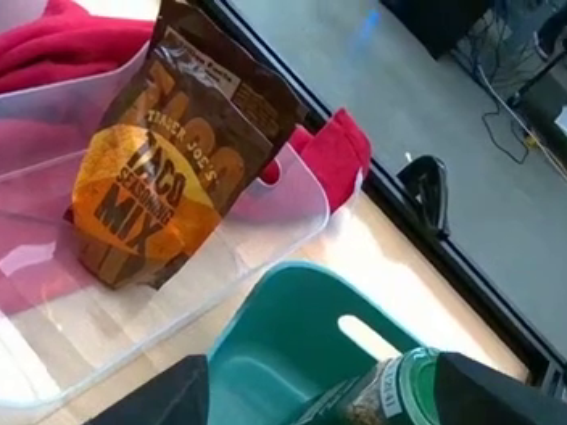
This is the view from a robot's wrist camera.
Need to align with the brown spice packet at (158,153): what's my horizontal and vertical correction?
64 millimeters left / 30 millimeters up
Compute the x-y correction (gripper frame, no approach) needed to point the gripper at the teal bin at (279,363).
9 millimeters left / 94 millimeters down
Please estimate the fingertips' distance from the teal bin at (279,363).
202 millimeters
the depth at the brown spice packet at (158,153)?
237 millimeters
